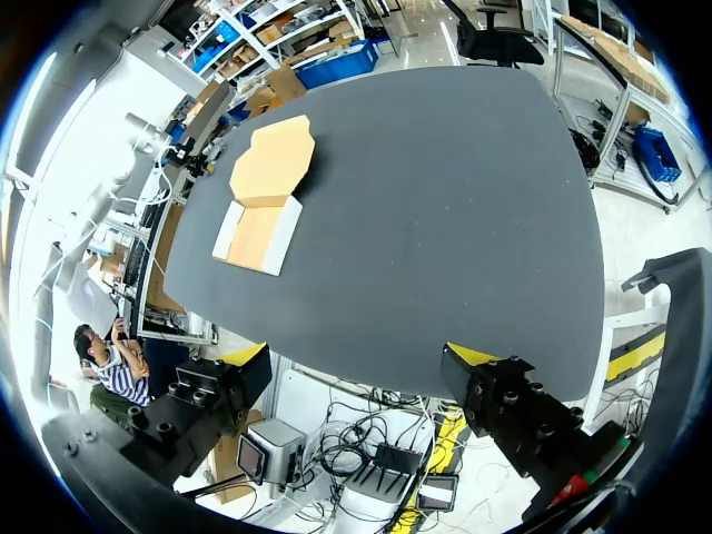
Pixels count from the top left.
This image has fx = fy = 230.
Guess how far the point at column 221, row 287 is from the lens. 47.5cm
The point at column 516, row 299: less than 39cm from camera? Yes
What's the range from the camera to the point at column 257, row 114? 183.8cm
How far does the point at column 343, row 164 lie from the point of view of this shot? 41.7cm
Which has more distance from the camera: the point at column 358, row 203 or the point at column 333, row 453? The point at column 333, row 453
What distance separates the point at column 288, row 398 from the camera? 106.1cm
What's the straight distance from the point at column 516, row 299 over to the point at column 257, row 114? 256.5cm
